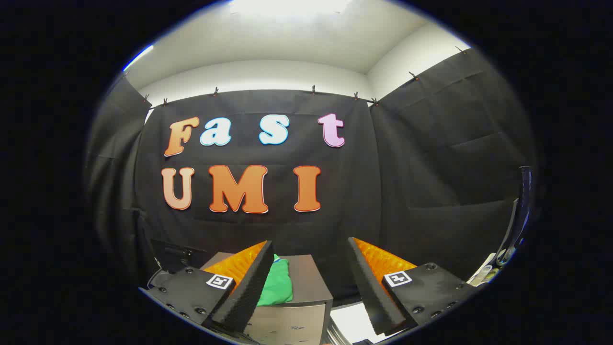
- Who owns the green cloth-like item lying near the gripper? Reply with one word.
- Unknown
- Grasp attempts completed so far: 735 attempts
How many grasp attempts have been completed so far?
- 735 attempts
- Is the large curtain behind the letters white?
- No, it's black.
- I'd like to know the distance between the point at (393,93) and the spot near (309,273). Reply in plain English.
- My estimate is 150.3 centimeters.
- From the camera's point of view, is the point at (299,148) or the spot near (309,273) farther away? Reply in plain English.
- the point at (299,148)
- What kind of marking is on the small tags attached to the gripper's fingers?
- Each tag has a black-and-white square pattern, like a fiducial marker.
